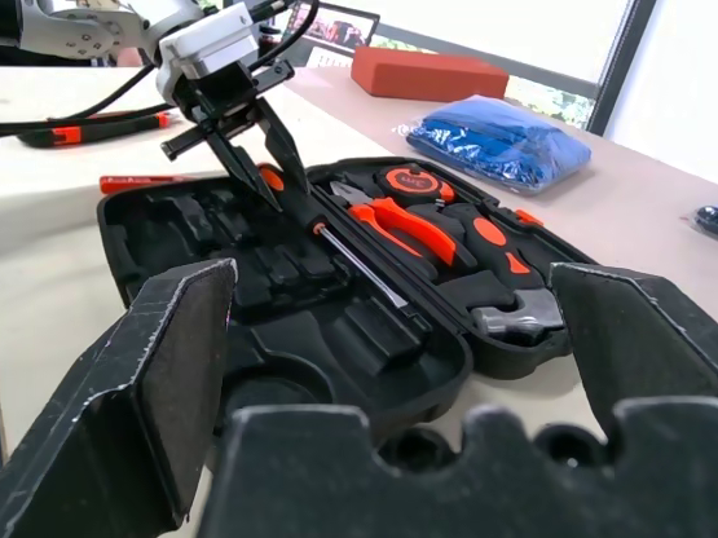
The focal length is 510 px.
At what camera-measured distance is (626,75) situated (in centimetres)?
84.8

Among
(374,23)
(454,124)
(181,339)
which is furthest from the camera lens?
(374,23)

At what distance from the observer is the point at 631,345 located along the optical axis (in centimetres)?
7.5

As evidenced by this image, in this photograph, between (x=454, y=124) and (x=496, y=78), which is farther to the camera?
(x=496, y=78)

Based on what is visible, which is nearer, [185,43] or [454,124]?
[185,43]

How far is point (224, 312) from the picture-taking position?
0.316ft

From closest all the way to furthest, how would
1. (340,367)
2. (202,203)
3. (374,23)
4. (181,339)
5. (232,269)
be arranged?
1. (181,339)
2. (232,269)
3. (340,367)
4. (202,203)
5. (374,23)

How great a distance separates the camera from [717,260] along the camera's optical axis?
0.491 metres

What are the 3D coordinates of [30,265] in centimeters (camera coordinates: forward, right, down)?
(32.3, -20.9, -0.2)

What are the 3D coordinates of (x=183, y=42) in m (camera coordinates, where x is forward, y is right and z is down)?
(0.301, -0.105, -0.136)

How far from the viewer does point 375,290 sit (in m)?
0.305

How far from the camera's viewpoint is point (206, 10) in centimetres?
31.9

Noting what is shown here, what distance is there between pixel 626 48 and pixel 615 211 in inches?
17.09

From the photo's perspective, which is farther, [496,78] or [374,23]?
[374,23]

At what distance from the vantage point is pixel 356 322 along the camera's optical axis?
0.291m

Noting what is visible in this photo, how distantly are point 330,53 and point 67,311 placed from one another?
3.126ft

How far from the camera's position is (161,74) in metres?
0.335

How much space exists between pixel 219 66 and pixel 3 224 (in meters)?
0.195

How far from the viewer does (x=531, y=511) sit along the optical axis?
4.2cm

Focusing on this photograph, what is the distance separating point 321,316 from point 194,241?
10.5 centimetres

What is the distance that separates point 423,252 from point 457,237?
33 millimetres

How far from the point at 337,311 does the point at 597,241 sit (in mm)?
313

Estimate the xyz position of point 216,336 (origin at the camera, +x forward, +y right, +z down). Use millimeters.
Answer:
(90, -25, 12)
